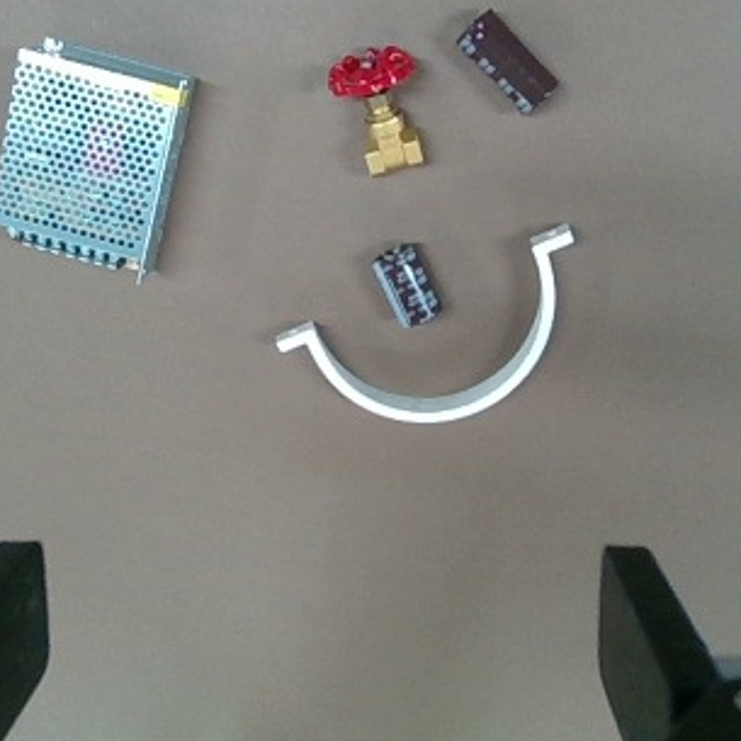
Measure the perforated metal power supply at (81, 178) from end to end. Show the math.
Actual span ~ 12.7 cm
Edges: (65, 253), (110, 54)
Apparent span = sqrt((110 - 65)**2 + (253 - 54)**2) = 204 px
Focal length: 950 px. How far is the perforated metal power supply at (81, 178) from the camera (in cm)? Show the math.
Distance from the camera = focal length * actual span / apparent span = 950 * 12.7 / 204 = 59.1 cm
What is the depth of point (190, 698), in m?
0.68
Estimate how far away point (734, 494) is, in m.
0.64
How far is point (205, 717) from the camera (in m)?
0.69
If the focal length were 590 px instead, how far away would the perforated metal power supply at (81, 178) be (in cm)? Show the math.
Distance from the camera = focal length * actual span / apparent span = 590 * 12.7 / 204 = 36.7 cm
